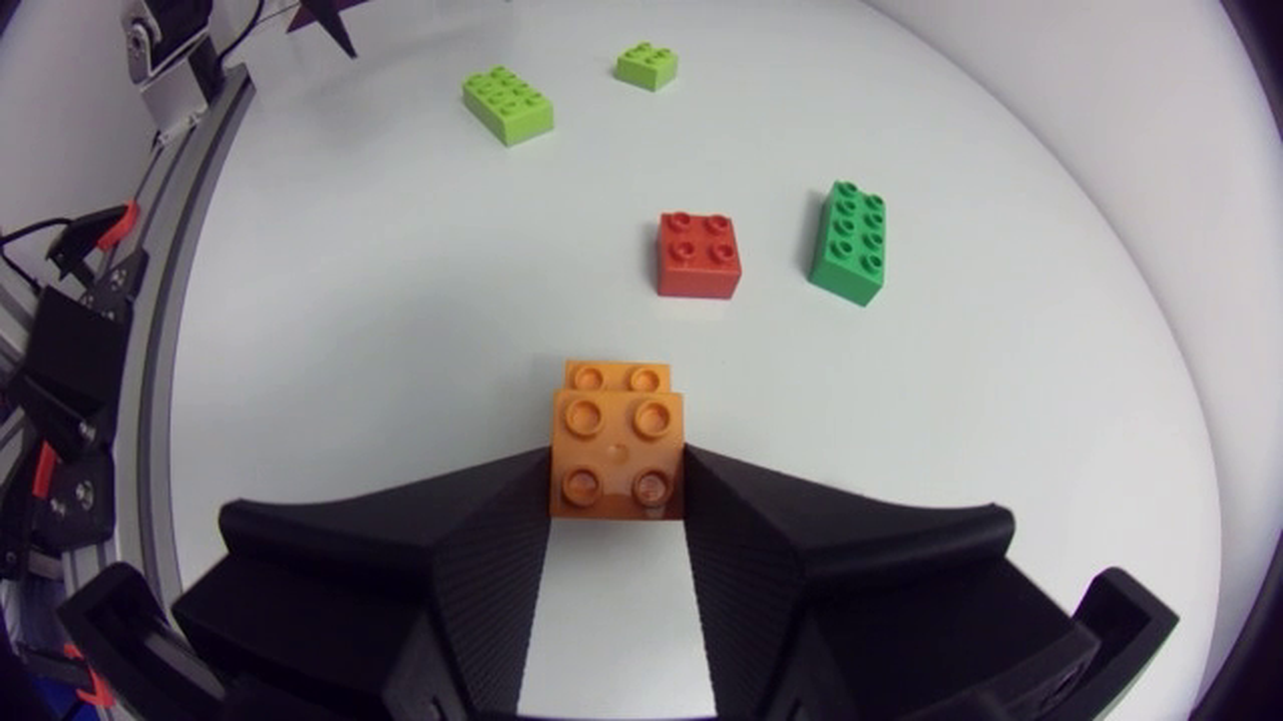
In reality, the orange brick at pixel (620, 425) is 3.2 cm wide.
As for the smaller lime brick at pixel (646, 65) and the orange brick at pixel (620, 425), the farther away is the smaller lime brick.
